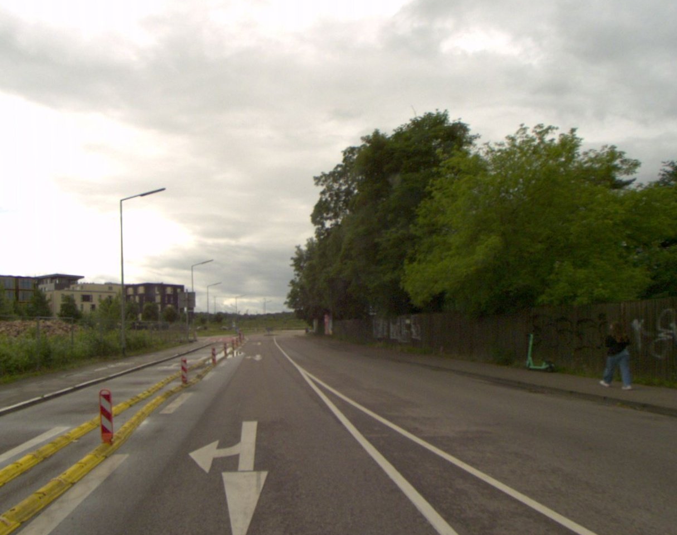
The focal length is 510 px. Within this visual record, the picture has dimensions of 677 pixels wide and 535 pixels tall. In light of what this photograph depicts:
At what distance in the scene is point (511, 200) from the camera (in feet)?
66.9

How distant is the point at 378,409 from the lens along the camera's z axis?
9.95 meters

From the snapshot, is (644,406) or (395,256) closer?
(644,406)

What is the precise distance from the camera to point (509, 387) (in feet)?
47.7

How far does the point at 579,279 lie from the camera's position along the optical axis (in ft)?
50.3

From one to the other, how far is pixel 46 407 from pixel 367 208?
2470cm

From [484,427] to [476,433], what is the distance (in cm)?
60

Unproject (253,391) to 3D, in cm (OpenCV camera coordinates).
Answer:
(-221, 314, 1249)

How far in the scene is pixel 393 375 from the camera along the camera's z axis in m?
17.3

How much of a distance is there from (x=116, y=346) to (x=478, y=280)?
17.9 m

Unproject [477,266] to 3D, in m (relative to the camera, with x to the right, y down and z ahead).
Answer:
(4.12, 0.05, 16.61)

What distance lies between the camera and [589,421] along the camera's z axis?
959cm

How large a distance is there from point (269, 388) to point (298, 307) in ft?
190

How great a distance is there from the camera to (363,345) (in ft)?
117

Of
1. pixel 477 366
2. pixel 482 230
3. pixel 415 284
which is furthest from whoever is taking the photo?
pixel 415 284

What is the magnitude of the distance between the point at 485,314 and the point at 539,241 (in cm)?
387

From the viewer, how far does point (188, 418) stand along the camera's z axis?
348 inches

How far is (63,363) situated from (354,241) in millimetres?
15325

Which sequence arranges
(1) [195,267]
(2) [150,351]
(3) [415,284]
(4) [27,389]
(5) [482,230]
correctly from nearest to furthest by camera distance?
(4) [27,389] < (5) [482,230] < (3) [415,284] < (2) [150,351] < (1) [195,267]

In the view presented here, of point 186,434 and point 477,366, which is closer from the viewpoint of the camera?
point 186,434

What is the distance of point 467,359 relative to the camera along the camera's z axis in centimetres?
2196

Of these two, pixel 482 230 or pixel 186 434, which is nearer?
pixel 186 434

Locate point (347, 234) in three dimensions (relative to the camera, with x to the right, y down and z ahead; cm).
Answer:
(25, -173, 2821)
